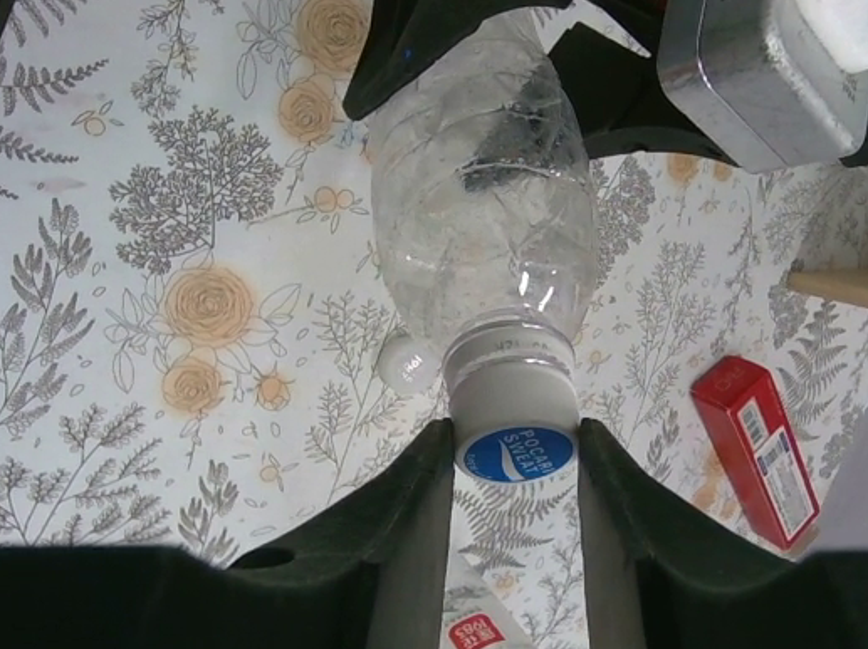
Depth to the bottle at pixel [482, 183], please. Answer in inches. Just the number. 6.7
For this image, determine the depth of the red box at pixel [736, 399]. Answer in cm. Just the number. 48.3
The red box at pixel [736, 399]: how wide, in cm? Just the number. 5.8
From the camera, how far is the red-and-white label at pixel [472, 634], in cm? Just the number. 34.2
